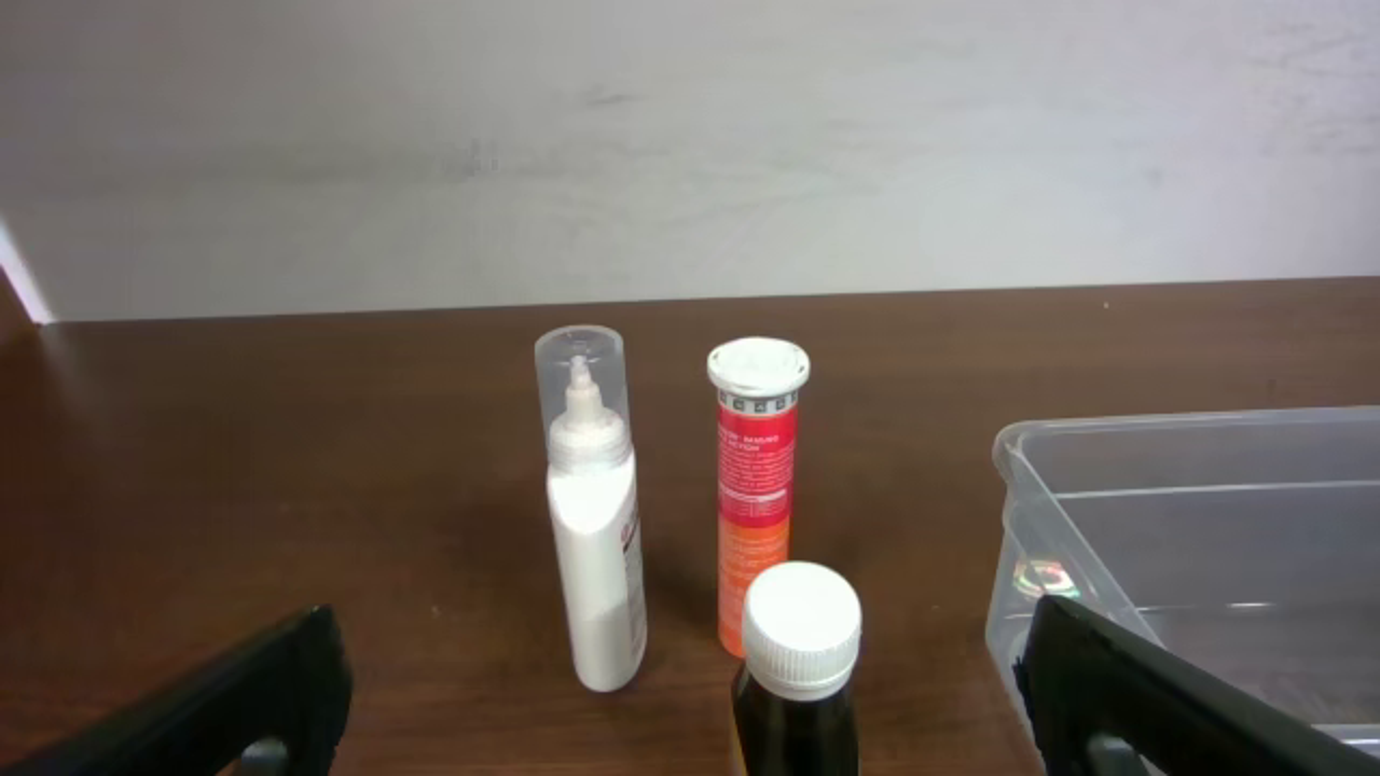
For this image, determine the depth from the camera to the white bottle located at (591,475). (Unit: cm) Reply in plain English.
Roughly 24.3 centimetres from the viewpoint.
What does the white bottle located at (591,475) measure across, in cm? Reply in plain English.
I'd say 2.8 centimetres.
